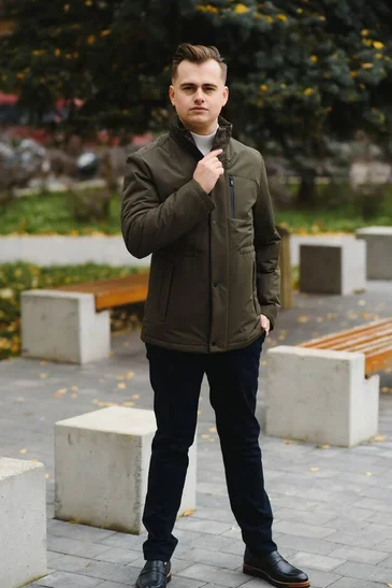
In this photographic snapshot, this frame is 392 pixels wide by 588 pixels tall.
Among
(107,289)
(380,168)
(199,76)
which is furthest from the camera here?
(380,168)

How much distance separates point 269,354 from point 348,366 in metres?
0.58

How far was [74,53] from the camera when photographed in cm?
1140

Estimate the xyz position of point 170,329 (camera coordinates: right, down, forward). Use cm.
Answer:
(-10, 13, 475)

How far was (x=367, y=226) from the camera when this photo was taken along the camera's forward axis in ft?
67.4

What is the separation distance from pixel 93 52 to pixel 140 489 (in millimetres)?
6085

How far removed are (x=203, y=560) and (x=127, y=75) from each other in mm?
6531

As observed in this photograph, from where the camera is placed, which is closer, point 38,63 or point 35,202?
point 38,63

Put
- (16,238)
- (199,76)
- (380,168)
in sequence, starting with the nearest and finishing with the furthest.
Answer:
(199,76) → (16,238) → (380,168)

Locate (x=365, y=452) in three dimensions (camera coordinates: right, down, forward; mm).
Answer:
(995, 925, 7361)

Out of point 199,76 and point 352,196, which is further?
point 352,196

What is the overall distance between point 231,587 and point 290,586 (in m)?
0.24

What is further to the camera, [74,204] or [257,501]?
[74,204]

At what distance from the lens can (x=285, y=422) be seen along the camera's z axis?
7.66m

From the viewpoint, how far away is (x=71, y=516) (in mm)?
6039

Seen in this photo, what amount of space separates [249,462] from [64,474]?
1.34m

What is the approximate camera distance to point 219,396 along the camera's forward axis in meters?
4.93

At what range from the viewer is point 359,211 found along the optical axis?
896 inches

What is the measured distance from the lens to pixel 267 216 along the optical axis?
5009 millimetres

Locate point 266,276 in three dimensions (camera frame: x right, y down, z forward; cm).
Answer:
(29, -7, 507)

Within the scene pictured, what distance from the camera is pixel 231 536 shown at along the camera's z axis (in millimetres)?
5756

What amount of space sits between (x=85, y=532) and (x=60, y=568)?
0.52 m

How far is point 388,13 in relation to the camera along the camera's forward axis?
441 inches
